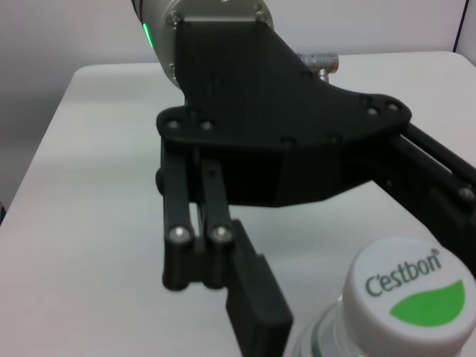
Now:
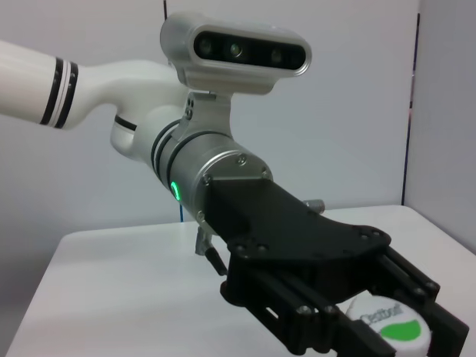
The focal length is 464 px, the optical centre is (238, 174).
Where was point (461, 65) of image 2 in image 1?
out of view
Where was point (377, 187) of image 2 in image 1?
[427, 29]
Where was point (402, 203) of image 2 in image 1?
[454, 49]
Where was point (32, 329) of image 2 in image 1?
[44, 166]
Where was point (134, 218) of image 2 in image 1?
[151, 54]
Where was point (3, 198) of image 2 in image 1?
[9, 24]
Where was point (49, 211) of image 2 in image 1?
[59, 41]
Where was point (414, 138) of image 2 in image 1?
out of view
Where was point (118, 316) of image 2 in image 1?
[130, 159]
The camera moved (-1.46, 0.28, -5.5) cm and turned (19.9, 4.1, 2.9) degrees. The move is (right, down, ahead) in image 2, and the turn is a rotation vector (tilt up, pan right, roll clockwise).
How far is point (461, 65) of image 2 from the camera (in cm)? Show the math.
Match in image 1: out of view, so can't triangulate
Depth ≈ 65.4 cm
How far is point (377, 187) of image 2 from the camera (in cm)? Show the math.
Match in image 1: (427, 29)
Lens distortion: small
Corrected for the turn = (427, 29) rotated by (-19.9, -4.1, -2.9) degrees = (378, 188)
Disparity in x = 378 - 377 = 1 px, too small to triangulate
Depth ≈ 82.5 cm
